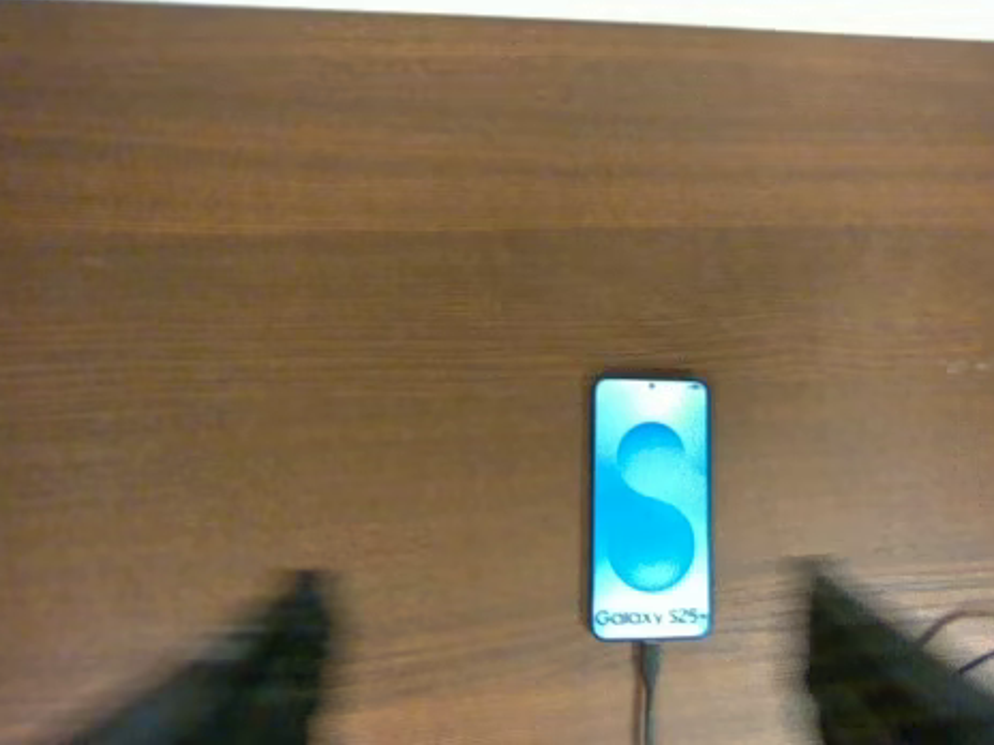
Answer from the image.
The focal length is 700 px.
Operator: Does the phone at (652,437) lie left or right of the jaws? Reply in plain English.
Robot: Right, judging by the image.
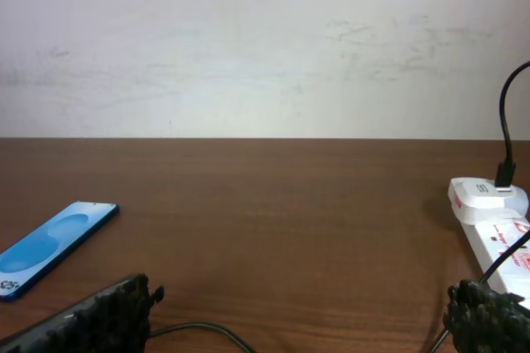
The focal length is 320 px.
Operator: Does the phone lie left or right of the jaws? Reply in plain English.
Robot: Left, judging by the image.
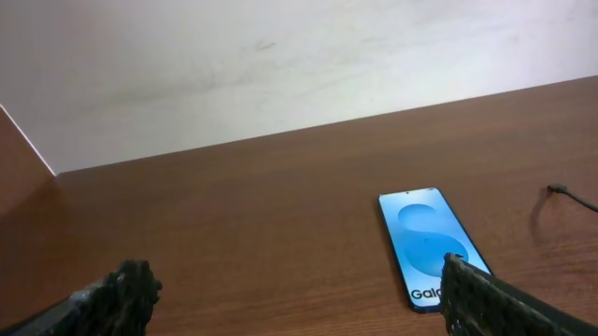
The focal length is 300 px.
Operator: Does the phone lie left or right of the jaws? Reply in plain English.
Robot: Right, judging by the image.
